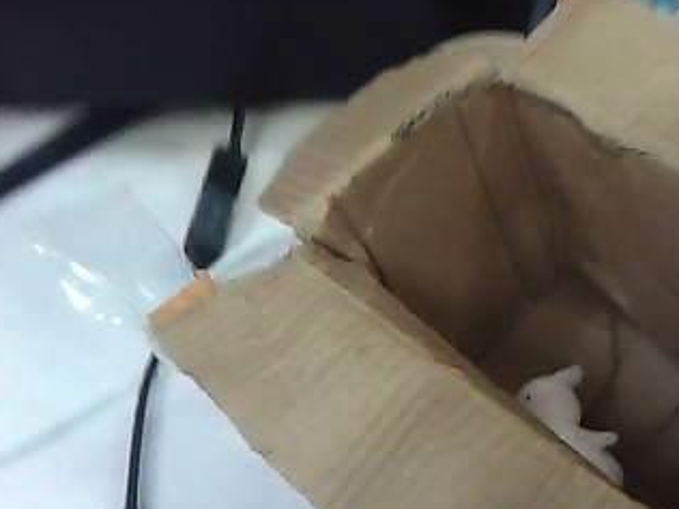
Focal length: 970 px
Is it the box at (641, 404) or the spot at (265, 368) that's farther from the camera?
The more distant is the box at (641, 404).
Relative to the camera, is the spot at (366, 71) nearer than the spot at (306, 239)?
No.
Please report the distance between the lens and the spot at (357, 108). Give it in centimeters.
That's 39.6 cm.
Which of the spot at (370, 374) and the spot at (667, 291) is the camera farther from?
Farther: the spot at (667, 291)
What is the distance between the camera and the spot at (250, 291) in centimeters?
Its depth is about 35.2 cm.
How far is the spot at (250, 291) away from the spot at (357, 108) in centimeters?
I'd say 9.2 cm.
